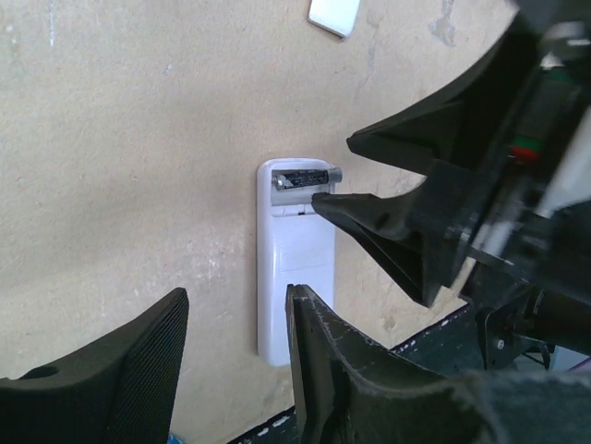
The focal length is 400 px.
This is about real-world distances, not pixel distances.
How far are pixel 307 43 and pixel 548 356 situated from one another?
40.8cm

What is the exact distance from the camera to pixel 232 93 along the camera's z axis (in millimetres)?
233

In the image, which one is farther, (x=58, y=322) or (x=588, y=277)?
(x=58, y=322)

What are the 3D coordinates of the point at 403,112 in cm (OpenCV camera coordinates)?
(5.0, -5.2, 19.1)

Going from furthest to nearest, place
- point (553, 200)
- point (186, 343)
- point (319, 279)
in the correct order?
1. point (319, 279)
2. point (186, 343)
3. point (553, 200)

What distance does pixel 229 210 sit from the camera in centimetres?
24.2

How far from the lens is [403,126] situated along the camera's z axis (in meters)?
0.189

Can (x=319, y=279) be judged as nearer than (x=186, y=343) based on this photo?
No

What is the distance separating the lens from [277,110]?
25.2 centimetres

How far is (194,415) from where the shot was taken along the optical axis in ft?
0.806

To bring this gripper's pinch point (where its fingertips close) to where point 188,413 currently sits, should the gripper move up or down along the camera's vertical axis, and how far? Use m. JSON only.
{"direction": "down", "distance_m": 0.095}

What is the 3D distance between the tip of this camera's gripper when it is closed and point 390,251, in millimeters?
80

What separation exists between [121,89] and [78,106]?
0.023 meters

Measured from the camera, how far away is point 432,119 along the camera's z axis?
17.5 centimetres

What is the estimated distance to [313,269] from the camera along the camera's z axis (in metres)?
0.261

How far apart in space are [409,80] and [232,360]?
24.5 centimetres

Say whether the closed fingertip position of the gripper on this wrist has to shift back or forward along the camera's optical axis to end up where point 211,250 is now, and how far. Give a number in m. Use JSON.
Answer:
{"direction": "forward", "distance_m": 0.091}

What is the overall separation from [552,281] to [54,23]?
231mm

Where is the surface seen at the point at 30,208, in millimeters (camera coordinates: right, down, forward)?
(-129, -7, 182)

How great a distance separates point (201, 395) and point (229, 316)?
0.053 m

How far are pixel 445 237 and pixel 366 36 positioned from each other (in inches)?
8.62

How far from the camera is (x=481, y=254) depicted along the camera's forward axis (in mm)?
112

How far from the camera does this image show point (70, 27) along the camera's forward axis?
182 mm

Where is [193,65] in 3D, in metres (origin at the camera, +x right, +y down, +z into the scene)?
(-0.057, -0.088, 0.218)

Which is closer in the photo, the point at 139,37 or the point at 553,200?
the point at 553,200

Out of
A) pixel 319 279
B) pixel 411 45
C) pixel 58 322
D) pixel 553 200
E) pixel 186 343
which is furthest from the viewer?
pixel 411 45

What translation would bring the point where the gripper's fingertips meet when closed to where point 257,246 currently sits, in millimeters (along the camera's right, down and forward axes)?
(-5, -10, 105)
